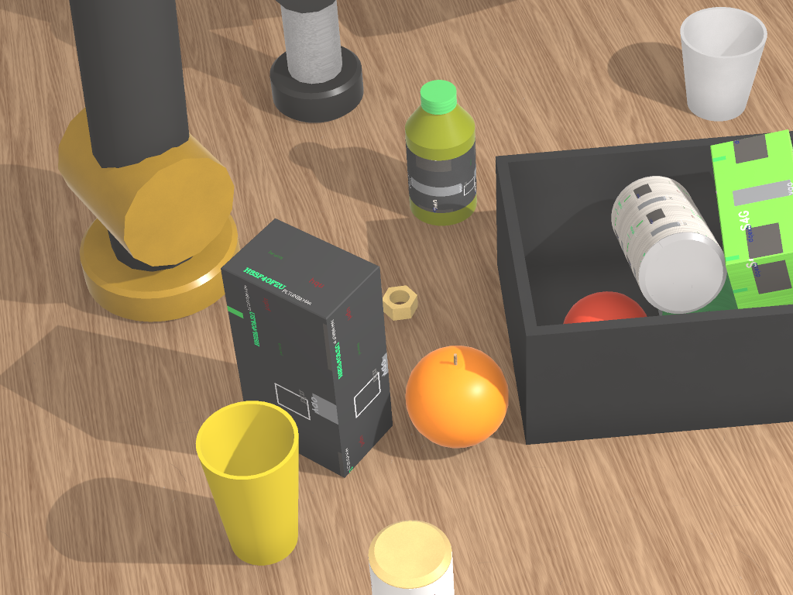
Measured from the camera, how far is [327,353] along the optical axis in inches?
47.50

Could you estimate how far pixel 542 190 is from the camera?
139.1 cm

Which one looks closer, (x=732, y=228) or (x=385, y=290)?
(x=732, y=228)

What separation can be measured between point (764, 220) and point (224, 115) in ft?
1.87

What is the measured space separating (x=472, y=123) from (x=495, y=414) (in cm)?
28.9

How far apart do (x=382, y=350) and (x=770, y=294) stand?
0.956 ft

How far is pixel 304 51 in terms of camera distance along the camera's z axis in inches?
61.65

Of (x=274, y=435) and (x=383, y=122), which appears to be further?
(x=383, y=122)

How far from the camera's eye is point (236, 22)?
1725mm

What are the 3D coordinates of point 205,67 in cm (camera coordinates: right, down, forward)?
(-18.6, -22.3, 167.4)

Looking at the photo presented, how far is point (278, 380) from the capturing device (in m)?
1.27

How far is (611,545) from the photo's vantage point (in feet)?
4.09

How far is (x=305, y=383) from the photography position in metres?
1.25

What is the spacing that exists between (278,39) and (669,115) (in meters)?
0.40

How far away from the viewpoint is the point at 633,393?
1283 millimetres

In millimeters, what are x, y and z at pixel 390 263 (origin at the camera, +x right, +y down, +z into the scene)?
(-5, -29, 1466)

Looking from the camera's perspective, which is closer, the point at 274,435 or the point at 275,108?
the point at 274,435
